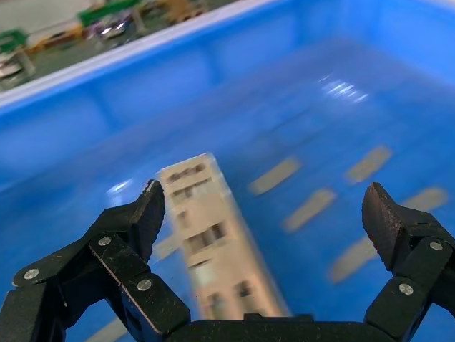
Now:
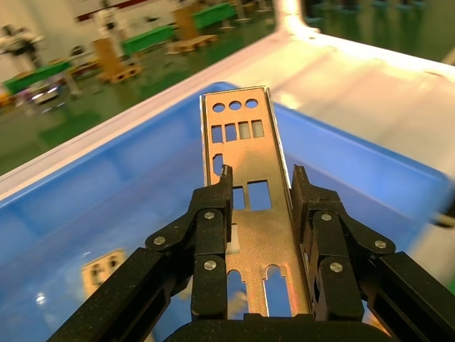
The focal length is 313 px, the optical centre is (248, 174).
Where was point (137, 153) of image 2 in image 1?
[227, 50]
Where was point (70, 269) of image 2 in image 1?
[140, 174]
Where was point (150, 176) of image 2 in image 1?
[239, 83]
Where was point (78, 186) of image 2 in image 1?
[156, 78]
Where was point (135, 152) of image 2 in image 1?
[226, 49]
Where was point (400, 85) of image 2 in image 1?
out of view
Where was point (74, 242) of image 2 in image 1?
[146, 145]
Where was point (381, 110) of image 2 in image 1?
out of view
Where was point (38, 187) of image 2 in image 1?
[112, 70]
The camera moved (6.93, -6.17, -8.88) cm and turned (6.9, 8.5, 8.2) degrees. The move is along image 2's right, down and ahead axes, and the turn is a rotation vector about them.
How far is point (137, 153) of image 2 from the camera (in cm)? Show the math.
Match in image 1: (227, 50)
Lens distortion: small
Corrected for the turn = (227, 50) rotated by (-6.9, -8.5, -8.2) degrees = (167, 97)
Parallax in y = 97 - 153 = -56 px
Pixels from centre = 97 - 174 = -77 px
Depth = (focal length × move down - pixels from centre × move ahead) / parallax = (313 × (-6.17) - (-77) × (-8.88)) / (-56) = (-1931.21 - 683.76) / (-56) = -2614.97 / (-56) = 46.7 cm
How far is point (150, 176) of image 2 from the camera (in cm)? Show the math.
Match in image 1: (239, 83)
Lens distortion: small
Corrected for the turn = (239, 83) rotated by (-6.9, -8.5, -8.2) degrees = (183, 127)
Parallax in y = 127 - 176 = -49 px
Pixels from centre = 127 - 174 = -47 px
Depth = (focal length × move down - pixels from centre × move ahead) / parallax = (313 × (-6.17) - (-47) × (-8.88)) / (-49) = (-1931.21 - 417.36) / (-49) = -2348.57 / (-49) = 47.9 cm
